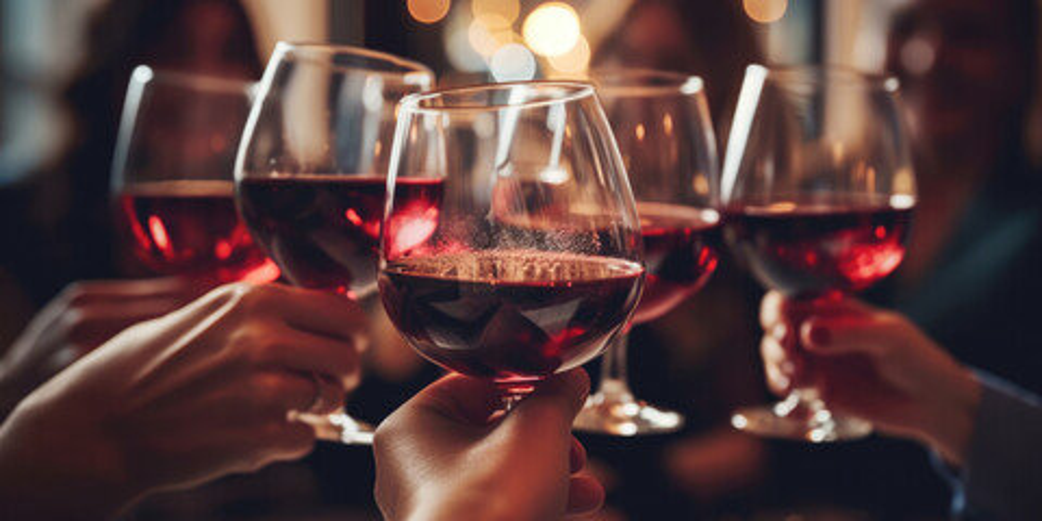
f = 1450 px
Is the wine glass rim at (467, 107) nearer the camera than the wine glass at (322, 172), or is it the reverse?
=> wine glass rim
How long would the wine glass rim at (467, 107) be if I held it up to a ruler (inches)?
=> 2.9
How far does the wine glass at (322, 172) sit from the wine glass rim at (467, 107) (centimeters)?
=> 13.9
